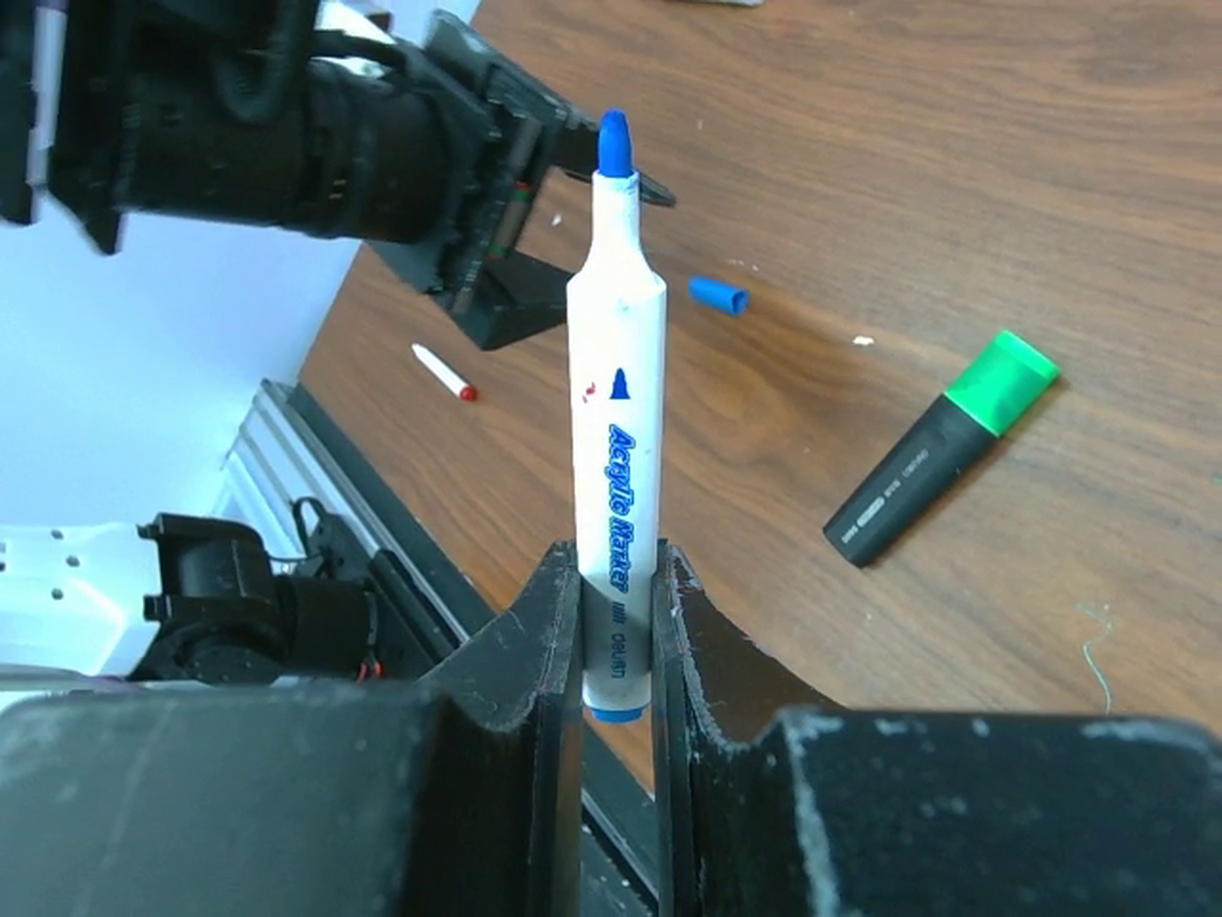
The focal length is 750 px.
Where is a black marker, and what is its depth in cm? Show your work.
Pixel: (1012, 373)
Opposite edges: (839, 551), (1034, 350)
Apparent size = sqrt((1034 - 839)^2 + (551 - 350)^2) = 280 px
True size: about 10.4 cm
Distance = focal length * true size / apparent size = 750 * 10.4 / 280 = 27.9 cm
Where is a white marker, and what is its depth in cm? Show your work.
Pixel: (617, 295)
Opposite edges: (573, 416), (661, 416)
Apparent size = 661 - 573 = 88 px
True size: about 1.2 cm
Distance = focal length * true size / apparent size = 750 * 1.2 / 88 = 10.2 cm
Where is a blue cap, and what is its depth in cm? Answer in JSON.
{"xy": [711, 291], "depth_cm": 37.5}
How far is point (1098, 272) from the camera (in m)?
0.28
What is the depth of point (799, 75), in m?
0.38
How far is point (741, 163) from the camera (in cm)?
39.4
